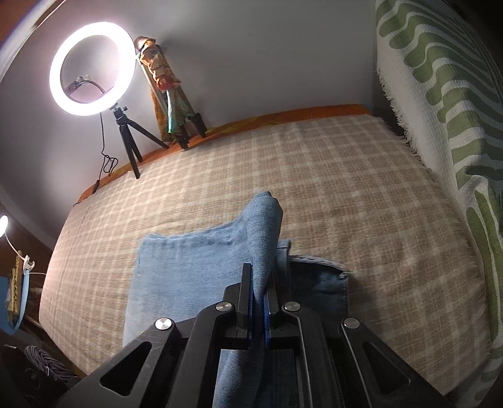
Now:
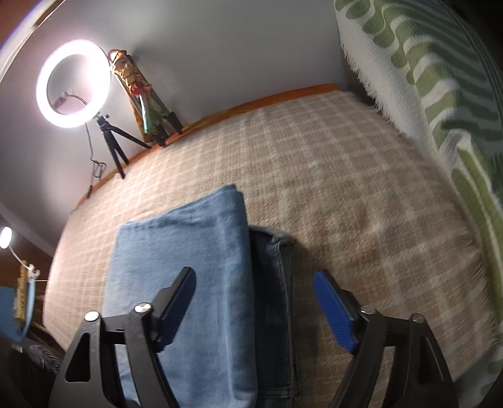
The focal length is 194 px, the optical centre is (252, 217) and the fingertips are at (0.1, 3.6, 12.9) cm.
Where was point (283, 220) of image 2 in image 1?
[333, 250]
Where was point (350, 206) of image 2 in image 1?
[389, 240]
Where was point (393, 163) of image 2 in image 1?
[422, 200]
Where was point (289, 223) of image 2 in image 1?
[339, 253]
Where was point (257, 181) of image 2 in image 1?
[303, 205]
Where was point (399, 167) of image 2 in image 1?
[427, 204]
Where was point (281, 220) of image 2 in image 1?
[331, 249]
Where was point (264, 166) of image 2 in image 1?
[308, 190]
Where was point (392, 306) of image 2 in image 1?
[419, 328]
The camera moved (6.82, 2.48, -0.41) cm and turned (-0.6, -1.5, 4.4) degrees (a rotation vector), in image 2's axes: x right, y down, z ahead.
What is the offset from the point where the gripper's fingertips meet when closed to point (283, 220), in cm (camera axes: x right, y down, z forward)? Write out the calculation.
Same point in image 1: (333, 250)
Lens distortion: too large to triangulate
Estimated depth: about 21.2 cm
Right of the camera = (x - centre x) * depth / focal length = (283 - 252) * 21.2 / 194 = 3.4 cm
Down from the camera = (y - centre y) * depth / focal length = (220 - 217) * 21.2 / 194 = 0.3 cm
From the fingertips = (right, down, depth) - fingertips = (3.4, 0.3, 21.2) - (0.1, 3.6, 12.9) = (3.3, -3.3, 8.3) cm
If I closed now, would that point be between the fingertips? no
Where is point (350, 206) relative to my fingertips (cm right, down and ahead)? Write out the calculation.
Same point in image 1: (389, 240)
Lens distortion: too large to triangulate
Estimated depth: about 19.2 cm
Right of the camera: about 10.6 cm
Down from the camera: about -1.2 cm
From the fingertips = (right, down, depth) - fingertips = (10.6, -1.2, 19.2) - (0.1, 3.6, 12.9) = (10.5, -4.8, 6.3) cm
If I closed now, would that point be between the fingertips? no
